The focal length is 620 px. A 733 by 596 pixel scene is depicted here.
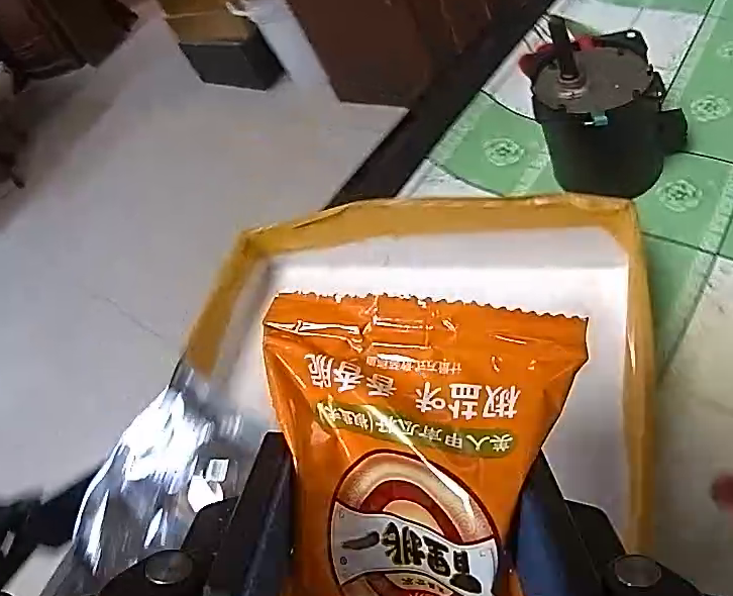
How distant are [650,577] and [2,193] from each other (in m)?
3.29

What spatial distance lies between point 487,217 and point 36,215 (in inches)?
101.60

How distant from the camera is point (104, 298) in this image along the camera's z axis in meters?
1.78

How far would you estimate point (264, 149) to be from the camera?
1887mm

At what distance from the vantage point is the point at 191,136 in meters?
2.14

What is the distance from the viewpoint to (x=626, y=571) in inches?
3.01

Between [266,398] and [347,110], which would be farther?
[347,110]

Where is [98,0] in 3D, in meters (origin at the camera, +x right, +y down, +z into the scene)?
(-1.630, -1.770, 3.172)

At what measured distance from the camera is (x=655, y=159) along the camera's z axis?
268 millimetres

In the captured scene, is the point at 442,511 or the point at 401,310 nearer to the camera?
the point at 442,511

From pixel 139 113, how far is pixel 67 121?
0.70 m

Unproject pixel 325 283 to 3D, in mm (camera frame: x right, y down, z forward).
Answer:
(-20, -7, 305)

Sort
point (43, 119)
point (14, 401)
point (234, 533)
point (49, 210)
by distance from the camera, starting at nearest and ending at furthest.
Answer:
point (234, 533) < point (14, 401) < point (49, 210) < point (43, 119)

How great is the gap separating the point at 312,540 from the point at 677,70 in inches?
13.19

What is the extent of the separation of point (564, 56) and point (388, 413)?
21.2 centimetres

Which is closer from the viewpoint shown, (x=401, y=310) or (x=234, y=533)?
(x=234, y=533)

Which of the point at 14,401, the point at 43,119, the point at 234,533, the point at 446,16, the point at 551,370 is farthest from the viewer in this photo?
the point at 43,119

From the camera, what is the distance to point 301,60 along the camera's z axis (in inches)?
75.19

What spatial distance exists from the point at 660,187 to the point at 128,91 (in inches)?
114.63

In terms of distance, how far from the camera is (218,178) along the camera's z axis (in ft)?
6.22

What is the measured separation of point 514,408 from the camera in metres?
0.11

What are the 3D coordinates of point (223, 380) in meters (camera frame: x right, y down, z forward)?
(-0.068, 0.039, 0.287)

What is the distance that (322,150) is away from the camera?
175.6 cm
